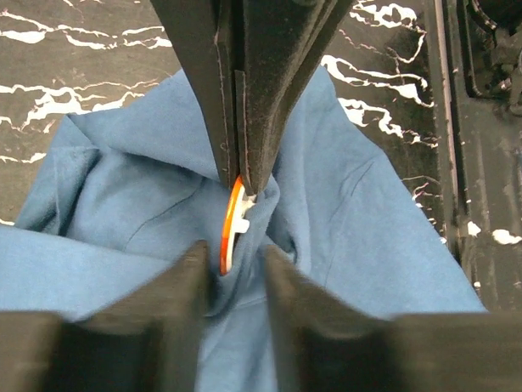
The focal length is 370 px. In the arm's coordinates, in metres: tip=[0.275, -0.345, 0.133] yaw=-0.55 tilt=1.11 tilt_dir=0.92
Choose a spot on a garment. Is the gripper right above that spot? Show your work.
Garment: at (128, 196)
Where the gripper would land: (234, 251)
Error right in the picture ≈ -0.051 m
Error up in the picture ≈ 0.043 m
Picture right, in the arm's axes = (cos(yaw), sin(yaw)) = (cos(-0.55), sin(-0.55)) = (0.853, -0.523)
Picture up, in the arm's axes = (-sin(yaw), cos(yaw)) = (0.523, 0.853)
Move = error right × picture right + error up × picture up = -0.051 × (0.853, -0.523) + 0.043 × (0.523, 0.853) = (-0.021, 0.063) m
Goal = tip + move = (0.275, -0.345) + (-0.021, 0.063) = (0.254, -0.282) m
Length of the move = √((-0.021)² + 0.063²) = 0.066 m
Lined up (within 0.02 m)? 0.066 ≥ 0.02, so no
